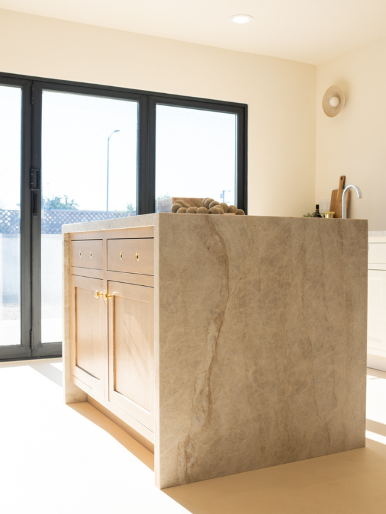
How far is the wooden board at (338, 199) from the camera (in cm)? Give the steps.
Opposite edges: (343, 175), (337, 218)
True size ≈ 35.5 cm
Size in the image = √((343 − 337)² + (218 − 175)²) = 43 px
Focal length ≈ 500 px
Depth = focal length × true size ÷ size in the image = 500 × 35.5 ÷ 43 = 412.8 cm
